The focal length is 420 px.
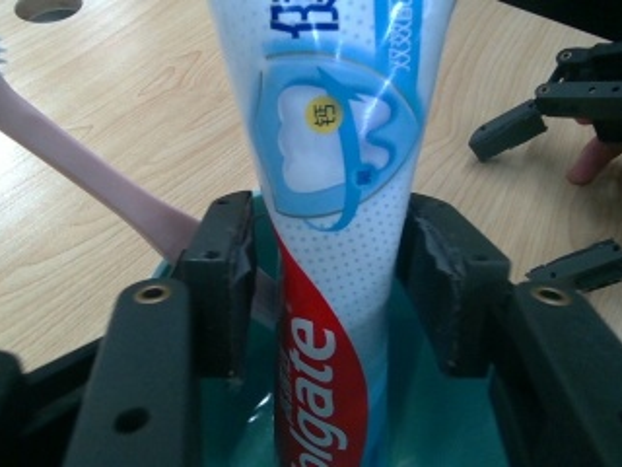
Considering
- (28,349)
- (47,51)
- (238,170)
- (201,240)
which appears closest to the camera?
(201,240)

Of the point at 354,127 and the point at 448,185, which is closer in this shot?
the point at 354,127

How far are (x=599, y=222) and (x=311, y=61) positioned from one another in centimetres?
25.1

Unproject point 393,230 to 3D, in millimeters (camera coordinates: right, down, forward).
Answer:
(16, -1, 82)

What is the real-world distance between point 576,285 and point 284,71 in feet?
0.625

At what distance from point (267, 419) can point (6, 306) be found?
13.2 cm

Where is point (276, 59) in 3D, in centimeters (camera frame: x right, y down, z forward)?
(-0.5, -2.7, 6.5)

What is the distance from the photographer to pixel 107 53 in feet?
0.980

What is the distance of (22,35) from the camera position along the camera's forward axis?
0.991 feet

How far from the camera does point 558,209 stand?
253 mm

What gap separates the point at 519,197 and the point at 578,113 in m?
0.054

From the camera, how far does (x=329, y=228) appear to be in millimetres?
77

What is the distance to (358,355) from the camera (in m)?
0.087

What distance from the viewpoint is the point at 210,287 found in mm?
74

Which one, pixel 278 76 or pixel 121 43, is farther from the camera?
pixel 121 43

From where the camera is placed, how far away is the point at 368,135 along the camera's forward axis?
0.233ft

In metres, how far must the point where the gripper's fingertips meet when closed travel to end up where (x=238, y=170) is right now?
0.150

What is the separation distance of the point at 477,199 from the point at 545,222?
40mm

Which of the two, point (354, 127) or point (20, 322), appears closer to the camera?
point (354, 127)

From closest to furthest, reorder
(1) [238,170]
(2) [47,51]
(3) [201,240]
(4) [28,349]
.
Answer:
(3) [201,240] → (4) [28,349] → (1) [238,170] → (2) [47,51]

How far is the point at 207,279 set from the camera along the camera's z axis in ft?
0.243

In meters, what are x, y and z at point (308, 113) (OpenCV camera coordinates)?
(-0.001, -0.019, 0.069)

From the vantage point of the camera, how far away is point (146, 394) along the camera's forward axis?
0.169 feet

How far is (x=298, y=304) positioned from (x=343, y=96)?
41 millimetres

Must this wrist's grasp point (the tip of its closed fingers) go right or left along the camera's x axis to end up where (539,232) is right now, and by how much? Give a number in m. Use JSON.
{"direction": "right", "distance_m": 0.122}

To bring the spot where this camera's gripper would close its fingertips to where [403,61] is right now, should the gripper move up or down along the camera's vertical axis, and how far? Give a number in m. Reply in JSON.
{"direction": "up", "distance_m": 0.029}

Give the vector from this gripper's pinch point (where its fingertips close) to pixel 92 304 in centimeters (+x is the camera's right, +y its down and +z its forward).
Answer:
(-11.1, 3.1, 8.4)
